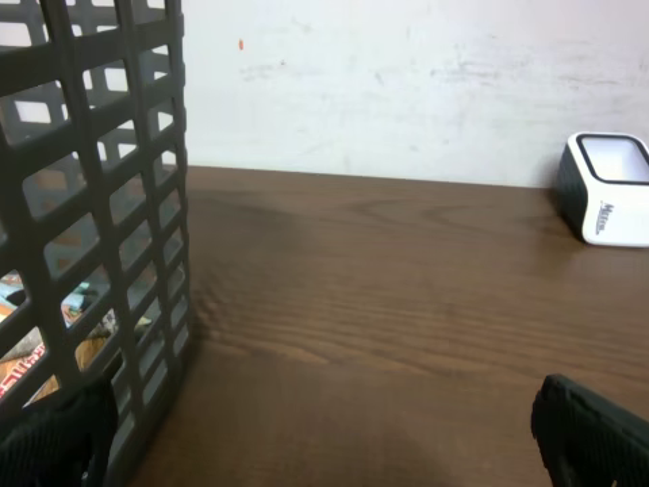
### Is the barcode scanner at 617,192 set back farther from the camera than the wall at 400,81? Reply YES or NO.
NO

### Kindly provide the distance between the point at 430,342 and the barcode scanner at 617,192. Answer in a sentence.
My estimate is 26.8 cm.

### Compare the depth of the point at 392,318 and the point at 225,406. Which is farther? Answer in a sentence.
That's the point at 392,318.

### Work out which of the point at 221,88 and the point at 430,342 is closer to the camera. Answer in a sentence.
It looks like the point at 430,342 is nearer.

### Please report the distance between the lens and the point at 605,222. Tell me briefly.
Approximately 44.8 cm.

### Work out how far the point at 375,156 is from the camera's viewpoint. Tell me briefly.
Roughly 59.3 cm from the viewpoint.

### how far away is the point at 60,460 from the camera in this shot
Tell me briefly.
Somewhere near 7.8 cm.

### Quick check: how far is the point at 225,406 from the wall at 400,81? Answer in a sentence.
I'd say 43.0 cm.

